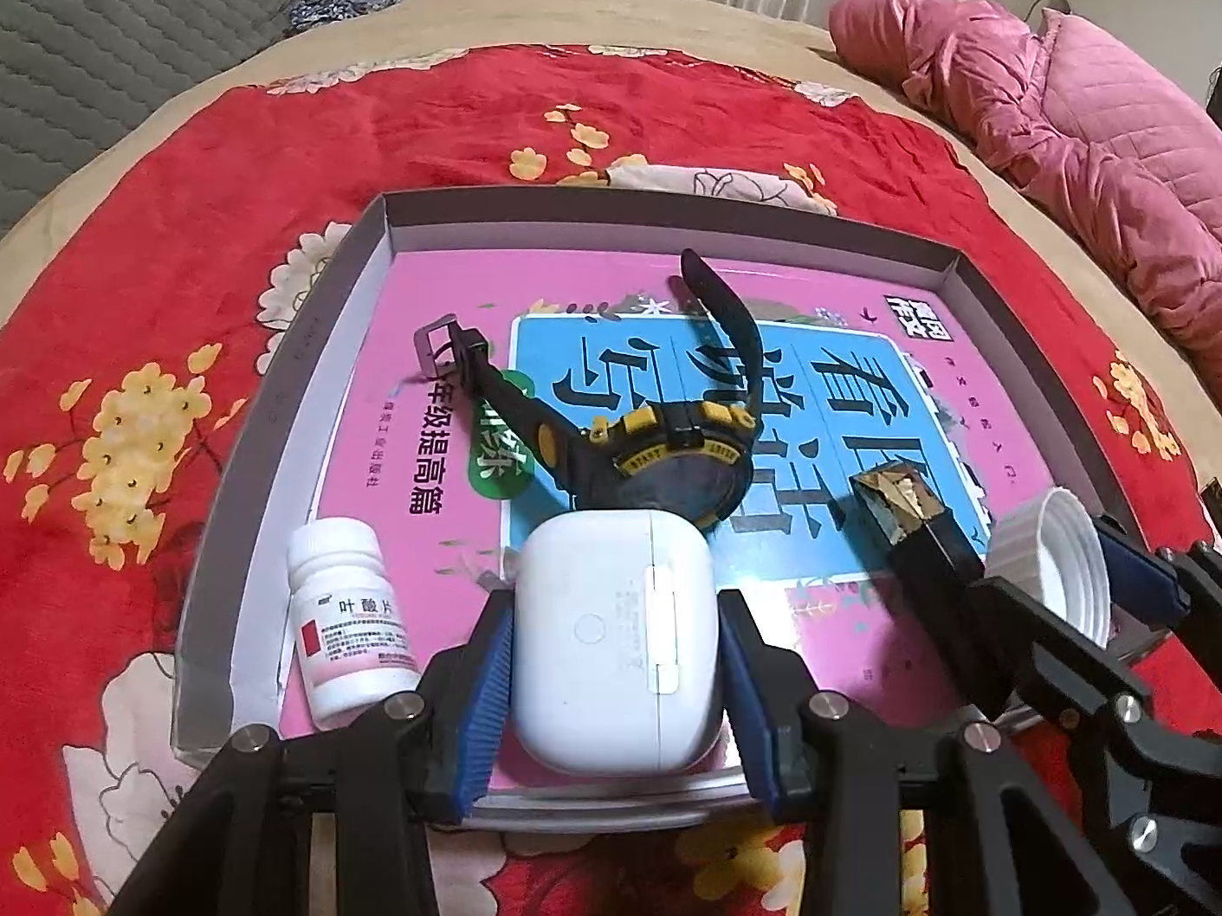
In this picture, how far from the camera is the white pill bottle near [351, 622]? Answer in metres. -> about 0.099 metres
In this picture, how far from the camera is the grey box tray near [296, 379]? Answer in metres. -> about 0.146 metres
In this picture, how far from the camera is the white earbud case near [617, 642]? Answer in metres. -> about 0.100 metres
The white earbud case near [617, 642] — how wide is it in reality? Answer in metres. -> about 0.041 metres
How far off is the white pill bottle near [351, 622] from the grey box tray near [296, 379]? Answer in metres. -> about 0.090 metres
